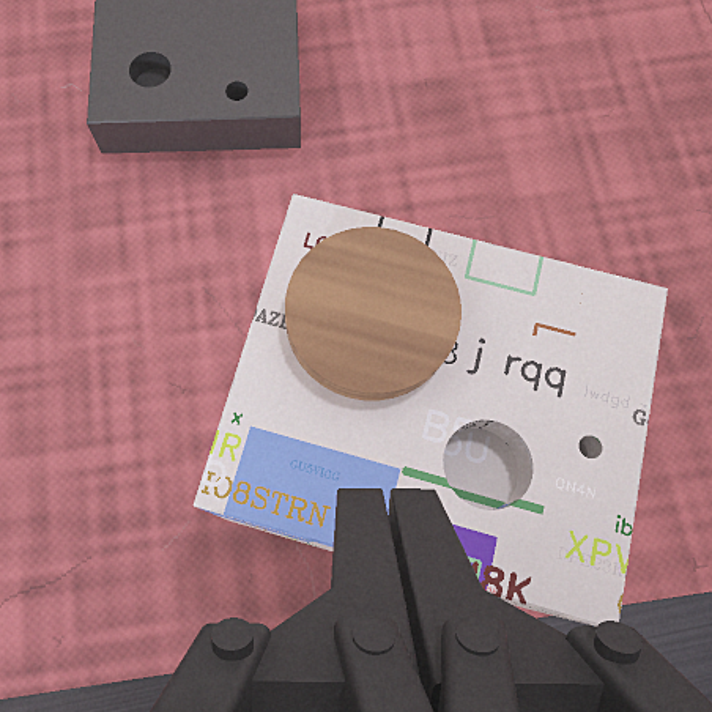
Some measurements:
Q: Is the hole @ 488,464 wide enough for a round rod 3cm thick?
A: No.
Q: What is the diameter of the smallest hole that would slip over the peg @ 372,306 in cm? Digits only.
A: 4
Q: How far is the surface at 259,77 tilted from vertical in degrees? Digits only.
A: 90
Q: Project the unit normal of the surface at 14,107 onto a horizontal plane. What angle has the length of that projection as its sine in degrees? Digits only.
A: 0
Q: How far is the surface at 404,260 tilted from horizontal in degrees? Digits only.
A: 0
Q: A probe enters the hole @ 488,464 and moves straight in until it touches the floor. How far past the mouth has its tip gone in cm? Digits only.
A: 1
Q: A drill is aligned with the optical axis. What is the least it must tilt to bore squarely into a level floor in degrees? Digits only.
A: 16
